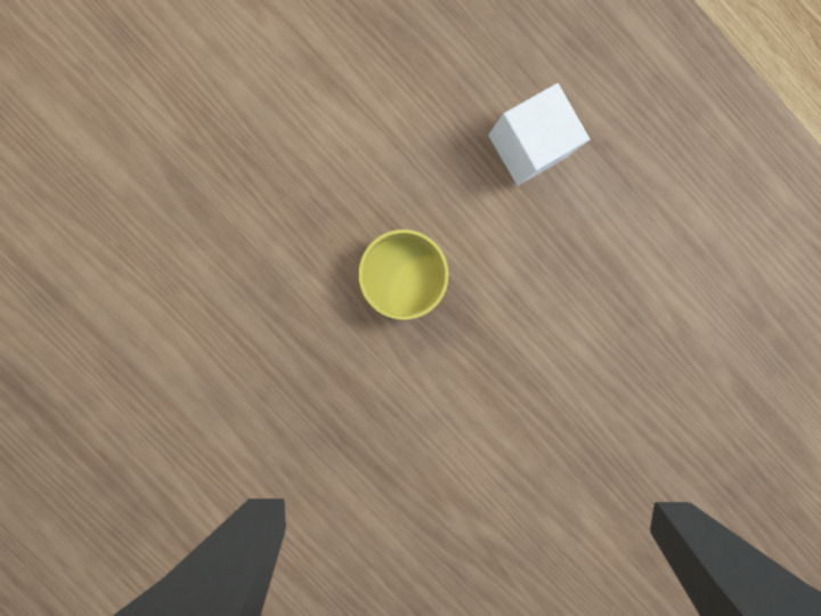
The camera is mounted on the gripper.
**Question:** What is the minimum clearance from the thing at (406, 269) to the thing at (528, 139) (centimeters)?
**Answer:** 7.1

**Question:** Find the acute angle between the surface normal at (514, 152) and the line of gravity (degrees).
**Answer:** 90

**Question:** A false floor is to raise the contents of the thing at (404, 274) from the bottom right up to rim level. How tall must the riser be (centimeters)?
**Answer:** 1.6

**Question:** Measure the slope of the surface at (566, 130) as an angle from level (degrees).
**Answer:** 0

